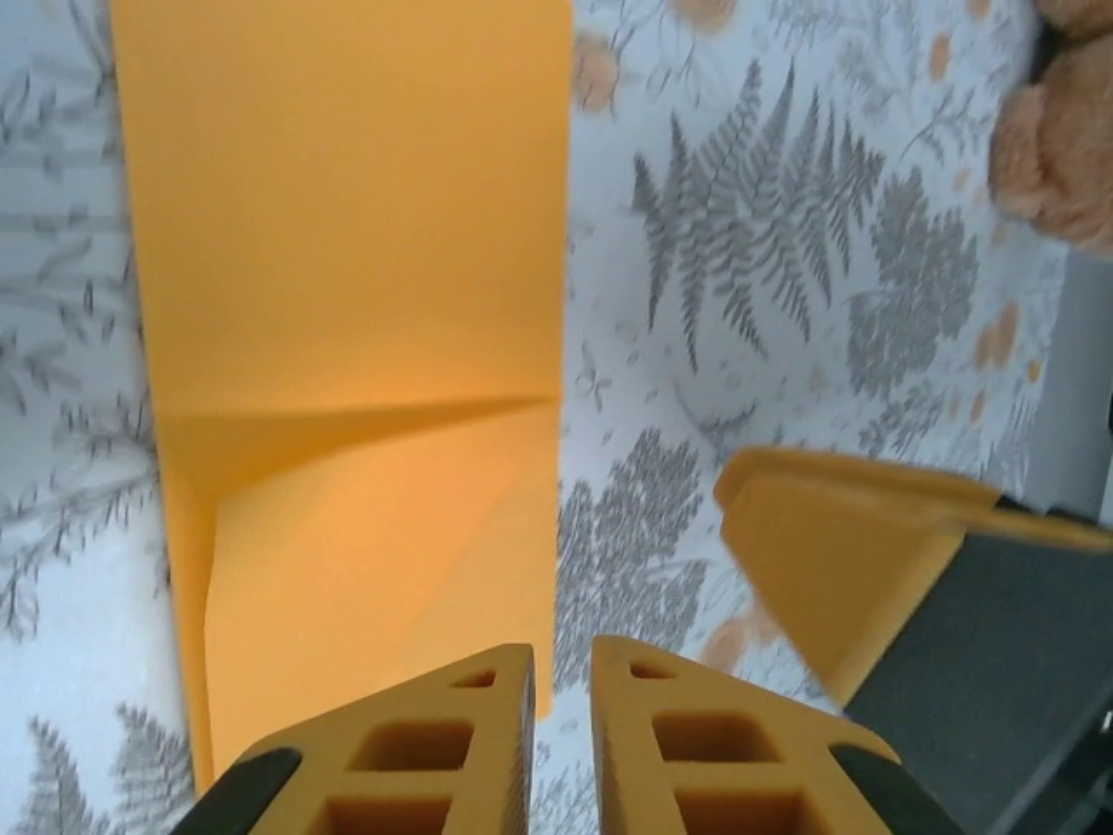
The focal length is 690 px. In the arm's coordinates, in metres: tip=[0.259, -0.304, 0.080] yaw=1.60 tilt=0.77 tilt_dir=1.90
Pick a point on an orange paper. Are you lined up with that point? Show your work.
Orange paper: pixel (345, 164)
Spot straight below the gripper: (331, 527)
Error right in the picture ≈ 0.009 m
Error up in the picture ≈ 0.075 m
Picture right, in the arm's axes = (cos(yaw), sin(yaw)) = (cos(1.60), sin(1.60)) = (-0.029, 1.000)
Picture up, in the arm's axes = (-sin(yaw), cos(yaw)) = (-1.000, -0.029)
Move = error right × picture right + error up × picture up = 0.009 × (-0.029, 1.000) + 0.075 × (-1.000, -0.029) = (-0.075, 0.007) m
Target = tip + move = (0.259, -0.304) + (-0.075, 0.007) = (0.184, -0.297) m
Length of the move = √((-0.075)² + 0.007²) = 0.075 m
Lined up (within 0.02 m)? 0.075 ≥ 0.02, so no
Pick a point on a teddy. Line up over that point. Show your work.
Teddy: pixel (1053, 134)
Spot straight below the gripper: (331, 527)
Error right in the picture ≈ 0.396 m
Error up in the picture ≈ 0.110 m
Picture right, in the arm's axes = (cos(yaw), sin(yaw)) = (cos(1.60), sin(1.60)) = (-0.029, 1.000)
Picture up, in the arm's axes = (-sin(yaw), cos(yaw)) = (-1.000, -0.029)
Move = error right × picture right + error up × picture up = 0.396 × (-0.029, 1.000) + 0.110 × (-1.000, -0.029) = (-0.121, 0.393) m
Target = tip + move = (0.259, -0.304) + (-0.121, 0.393) = (0.138, 0.089) m
Length of the move = √((-0.121)² + 0.393²) = 0.411 m
Lined up before moving (within 0.02 m)? 0.411 ≥ 0.02, so no
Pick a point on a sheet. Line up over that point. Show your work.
Sheet: pixel (797, 270)
Spot straight below the gripper: (331, 527)
Error right in the picture ≈ 0.186 m
Error up in the picture ≈ 0.048 m
Picture right, in the arm's axes = (cos(yaw), sin(yaw)) = (cos(1.60), sin(1.60)) = (-0.029, 1.000)
Picture up, in the arm's axes = (-sin(yaw), cos(yaw)) = (-1.000, -0.029)
Move = error right × picture right + error up × picture up = 0.186 × (-0.029, 1.000) + 0.048 × (-1.000, -0.029) = (-0.053, 0.185) m
Target = tip + move = (0.259, -0.304) + (-0.053, 0.185) = (0.206, -0.119) m
Length of the move = √((-0.053)² + 0.185²) = 0.192 m
Lined up before moving (within 0.02 m)? 0.192 ≥ 0.02, so no
